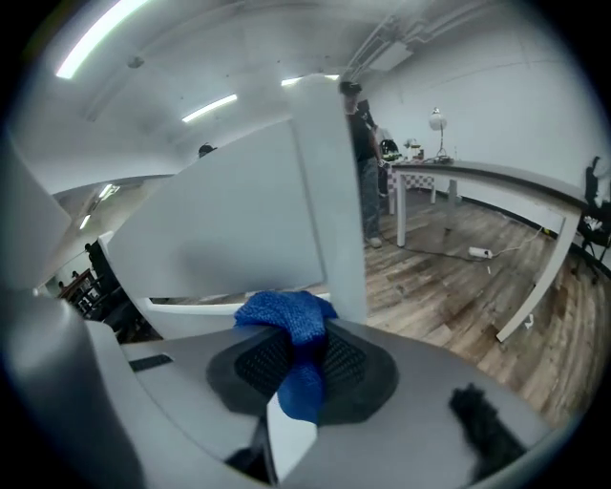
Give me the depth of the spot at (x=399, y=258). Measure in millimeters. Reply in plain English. The spot at (x=399, y=258) is at a depth of 1196 mm.
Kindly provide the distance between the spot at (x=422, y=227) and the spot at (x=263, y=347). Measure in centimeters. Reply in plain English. The 3D distance between the spot at (x=422, y=227) and the spot at (x=263, y=347) comes to 202.1 cm.
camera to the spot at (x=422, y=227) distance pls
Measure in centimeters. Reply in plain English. The distance between the lens and the spot at (x=422, y=227) is 147.9 cm.
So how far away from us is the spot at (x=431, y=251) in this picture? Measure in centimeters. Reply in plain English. The spot at (x=431, y=251) sits 112.8 cm from the camera.
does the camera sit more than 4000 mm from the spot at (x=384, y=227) No
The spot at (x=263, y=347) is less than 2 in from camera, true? No
